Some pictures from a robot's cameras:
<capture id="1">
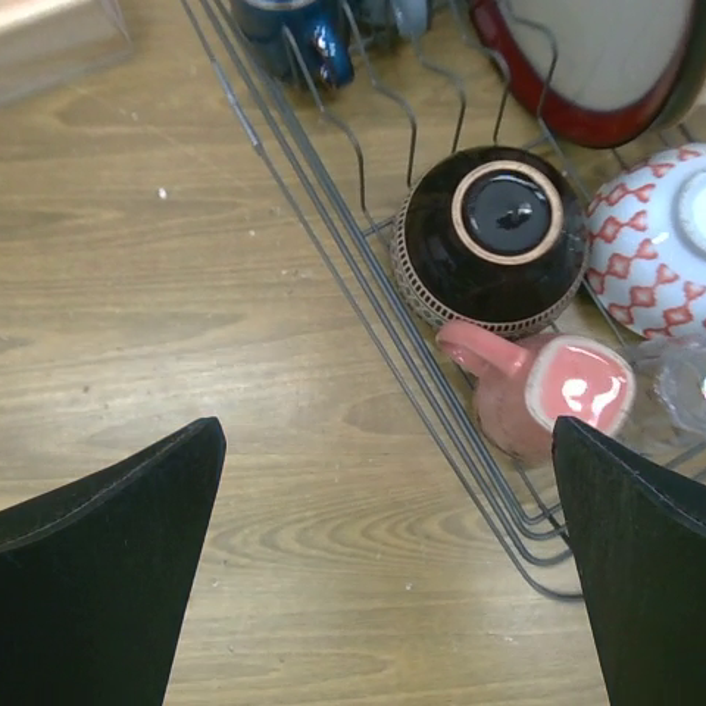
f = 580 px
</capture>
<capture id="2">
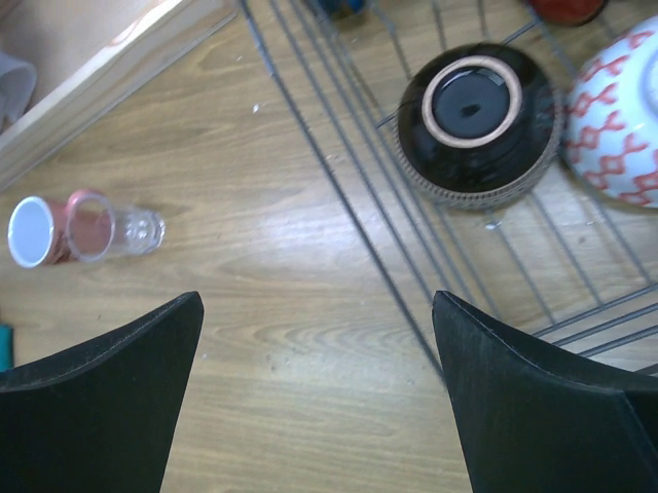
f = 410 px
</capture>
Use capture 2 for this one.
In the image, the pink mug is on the left.
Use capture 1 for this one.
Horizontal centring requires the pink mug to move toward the left.
